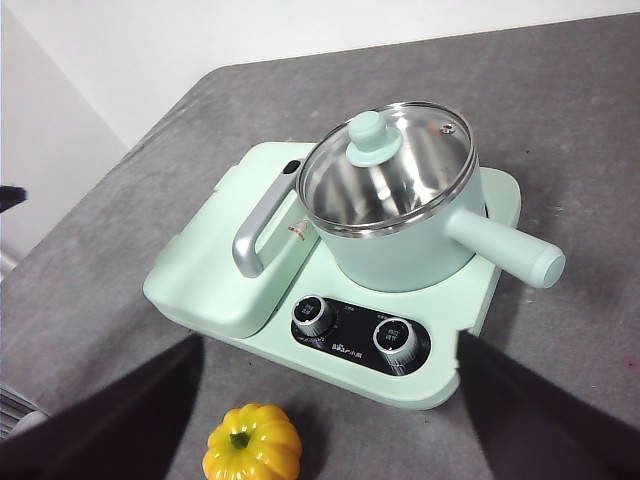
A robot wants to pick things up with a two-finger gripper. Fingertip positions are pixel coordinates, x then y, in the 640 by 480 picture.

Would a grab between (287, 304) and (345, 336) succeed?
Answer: Yes

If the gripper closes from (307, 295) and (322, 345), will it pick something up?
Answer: Yes

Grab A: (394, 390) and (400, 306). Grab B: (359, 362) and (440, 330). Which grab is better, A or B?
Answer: B

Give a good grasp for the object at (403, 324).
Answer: [[362, 362], [435, 329]]

